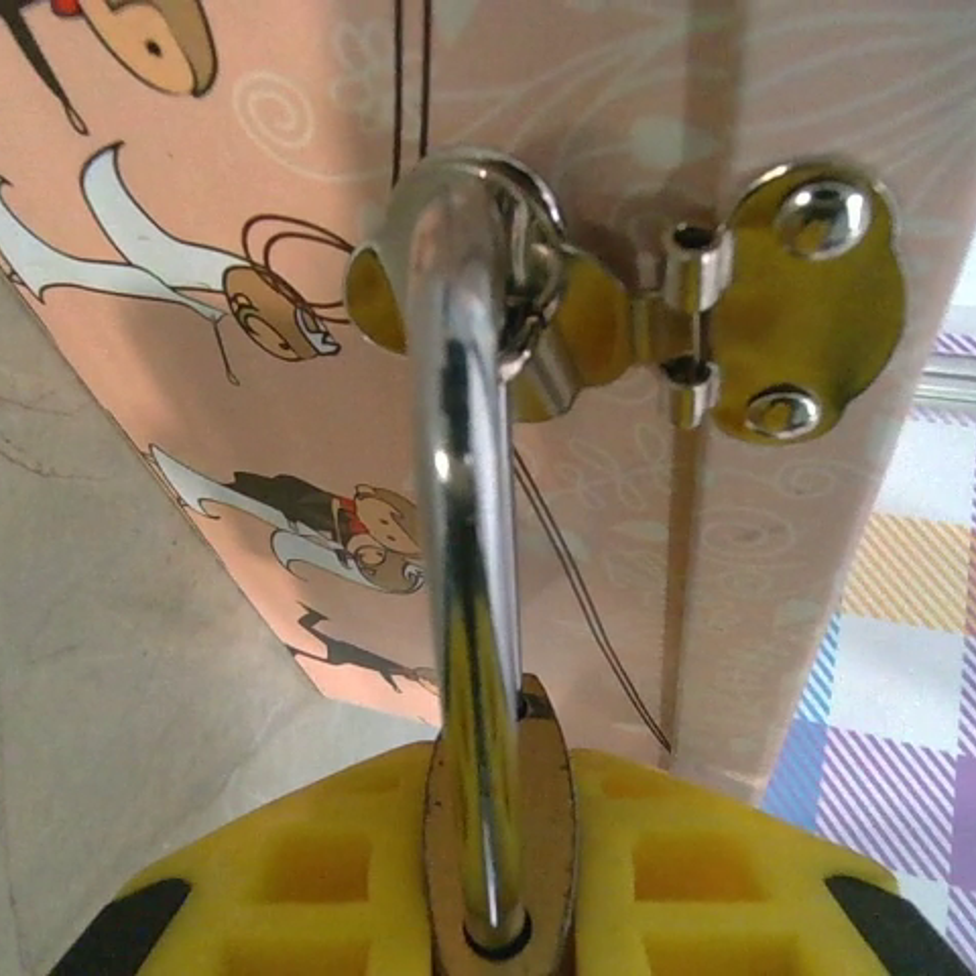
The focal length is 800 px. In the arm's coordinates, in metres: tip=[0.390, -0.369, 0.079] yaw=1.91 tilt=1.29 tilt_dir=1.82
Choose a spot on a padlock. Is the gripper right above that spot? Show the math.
Padlock: at (468, 468)
Going straight down, the gripper lands at: (110, 700)
Gap right in the image ≈ -0.016 m, ignoring height (the point only appears right of the landing spot because of the viewpoint)
Gap up in the image ≈ 0.052 m
Image right, in the arm's axes = (cos(yaw), sin(yaw)) = (cos(1.91), sin(1.91)) = (-0.333, 0.943)
Image up, in the arm's axes = (-sin(yaw), cos(yaw)) = (-0.943, -0.333)
Move = gap right × image right + gap up × image up = -0.016 × (-0.333, 0.943) + 0.052 × (-0.943, -0.333) = (-0.044, -0.032) m
New position = tip + move = (0.390, -0.369) + (-0.044, -0.032) = (0.346, -0.401) m
Length of the move = √((-0.044)² + (-0.032)²) = 0.054 m
Lined up (within 0.02 m)? 0.054 ≥ 0.02, so no
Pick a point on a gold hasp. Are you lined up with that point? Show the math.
Gold hasp: at (781, 306)
Going straight down, the gripper lands at: (110, 700)
Gap right in the image ≈ 0.002 m
Gap up in the image ≈ 0.059 m
Image right, in the arm's axes = (cos(yaw), sin(yaw)) = (cos(1.91), sin(1.91)) = (-0.333, 0.943)
Image up, in the arm's axes = (-sin(yaw), cos(yaw)) = (-0.943, -0.333)
Move = gap right × image right + gap up × image up = 0.002 × (-0.333, 0.943) + 0.059 × (-0.943, -0.333) = (-0.056, -0.018) m
New position = tip + move = (0.390, -0.369) + (-0.056, -0.018) = (0.334, -0.387) m
Length of the move = √((-0.056)² + (-0.018)²) = 0.059 m
Lined up (within 0.02 m)? 0.059 ≥ 0.02, so no
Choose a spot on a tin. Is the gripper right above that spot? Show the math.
Tin: at (265, 184)
Going straight down, the gripper lands at: (110, 700)
Gap right in the image ≈ 0.002 m
Gap up in the image ≈ 0.066 m
Image right, in the arm's axes = (cos(yaw), sin(yaw)) = (cos(1.91), sin(1.91)) = (-0.333, 0.943)
Image up, in the arm's axes = (-sin(yaw), cos(yaw)) = (-0.943, -0.333)
Move = gap right × image right + gap up × image up = 0.002 × (-0.333, 0.943) + 0.066 × (-0.943, -0.333) = (-0.063, -0.020) m
New position = tip + move = (0.390, -0.369) + (-0.063, -0.020) = (0.327, -0.389) m
Length of the move = √((-0.063)² + (-0.020)²) = 0.066 m
Lined up (within 0.02 m)? 0.066 ≥ 0.02, so no
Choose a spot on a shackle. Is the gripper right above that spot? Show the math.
Shackle: at (462, 328)
Going straight down, the gripper lands at: (110, 700)
Gap right in the image ≈ -0.013 m, ignoring height (the point only appears right of the landing spot because of the viewpoint)
Gap up in the image ≈ 0.061 m
Image right, in the arm's axes = (cos(yaw), sin(yaw)) = (cos(1.91), sin(1.91)) = (-0.333, 0.943)
Image up, in the arm's axes = (-sin(yaw), cos(yaw)) = (-0.943, -0.333)
Move = gap right × image right + gap up × image up = -0.013 × (-0.333, 0.943) + 0.061 × (-0.943, -0.333) = (-0.053, -0.033) m
New position = tip + move = (0.390, -0.369) + (-0.053, -0.033) = (0.337, -0.402) m
Length of the move = √((-0.053)² + (-0.033)²) = 0.062 m
Lined up (within 0.02 m)? 0.062 ≥ 0.02, so no
